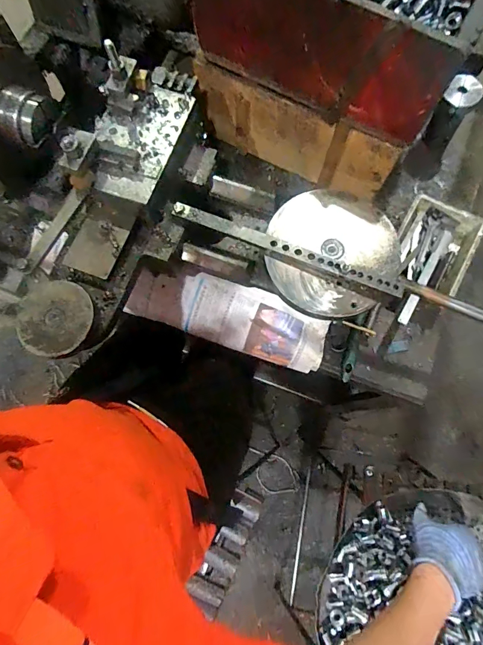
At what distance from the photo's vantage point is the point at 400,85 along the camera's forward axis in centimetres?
47.4

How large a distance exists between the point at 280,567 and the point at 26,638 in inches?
47.37

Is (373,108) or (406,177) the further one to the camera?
(406,177)

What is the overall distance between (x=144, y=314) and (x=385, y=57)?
511 mm

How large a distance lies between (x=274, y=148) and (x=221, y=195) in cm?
19.0

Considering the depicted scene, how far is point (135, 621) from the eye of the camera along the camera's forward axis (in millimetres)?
205

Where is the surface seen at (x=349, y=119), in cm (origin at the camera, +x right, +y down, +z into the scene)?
(15.6, -29.2, 54.5)

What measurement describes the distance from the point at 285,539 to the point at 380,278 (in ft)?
3.369

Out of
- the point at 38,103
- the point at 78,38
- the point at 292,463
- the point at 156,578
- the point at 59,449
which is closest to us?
the point at 156,578

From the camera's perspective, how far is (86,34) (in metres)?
0.633

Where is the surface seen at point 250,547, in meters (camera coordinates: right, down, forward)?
(0.028, 0.726, 1.223)

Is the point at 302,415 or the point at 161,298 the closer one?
the point at 161,298

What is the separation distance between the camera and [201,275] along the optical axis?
634 mm

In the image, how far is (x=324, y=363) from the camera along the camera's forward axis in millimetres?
647

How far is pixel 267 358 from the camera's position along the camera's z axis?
655 millimetres

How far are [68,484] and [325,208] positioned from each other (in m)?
0.471

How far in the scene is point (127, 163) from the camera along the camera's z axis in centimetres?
49.8

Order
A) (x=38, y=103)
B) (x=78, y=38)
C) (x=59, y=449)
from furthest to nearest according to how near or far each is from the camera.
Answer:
(x=78, y=38) > (x=38, y=103) > (x=59, y=449)

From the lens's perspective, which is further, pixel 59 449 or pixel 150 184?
pixel 150 184

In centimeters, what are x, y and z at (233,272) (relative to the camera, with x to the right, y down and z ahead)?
(-1.1, -7.3, 55.8)

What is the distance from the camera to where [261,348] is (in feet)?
2.108

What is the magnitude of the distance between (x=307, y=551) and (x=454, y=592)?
87.7 cm

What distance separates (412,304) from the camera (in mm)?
593
